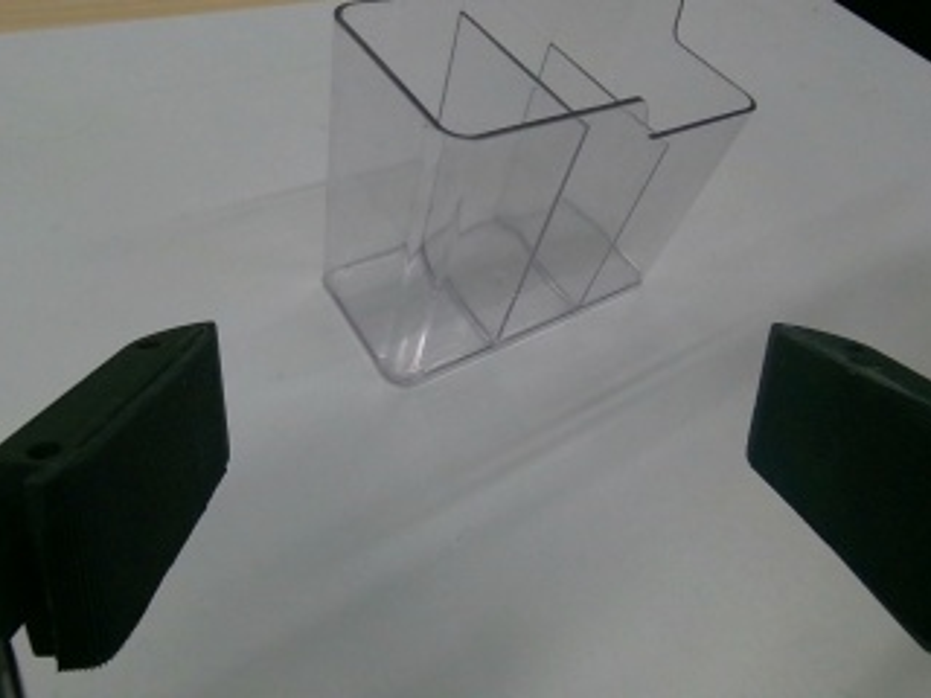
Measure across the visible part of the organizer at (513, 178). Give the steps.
Real size ≈ 12.9 cm
Edge pixels: (330, 191), (696, 191)
Apparent size = 696 - 330 = 366 px
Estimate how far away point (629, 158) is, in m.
0.182
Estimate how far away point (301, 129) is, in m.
0.289
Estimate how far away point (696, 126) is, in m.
0.191
